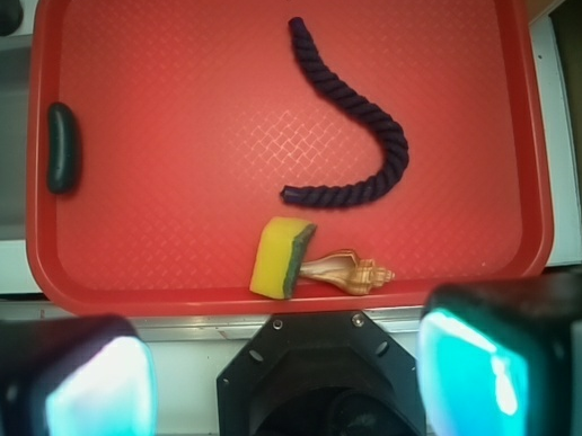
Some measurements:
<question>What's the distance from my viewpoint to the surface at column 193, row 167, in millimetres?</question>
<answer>about 294 millimetres</answer>
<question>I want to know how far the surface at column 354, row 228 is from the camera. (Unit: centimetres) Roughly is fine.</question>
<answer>about 29 centimetres</answer>
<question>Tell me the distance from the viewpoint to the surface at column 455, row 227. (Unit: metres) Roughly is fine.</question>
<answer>about 0.30 metres</answer>
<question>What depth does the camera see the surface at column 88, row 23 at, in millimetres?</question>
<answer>about 297 millimetres</answer>
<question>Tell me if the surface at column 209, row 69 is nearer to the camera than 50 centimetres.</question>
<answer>yes</answer>
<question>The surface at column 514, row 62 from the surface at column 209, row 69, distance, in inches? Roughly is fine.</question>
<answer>about 10 inches</answer>
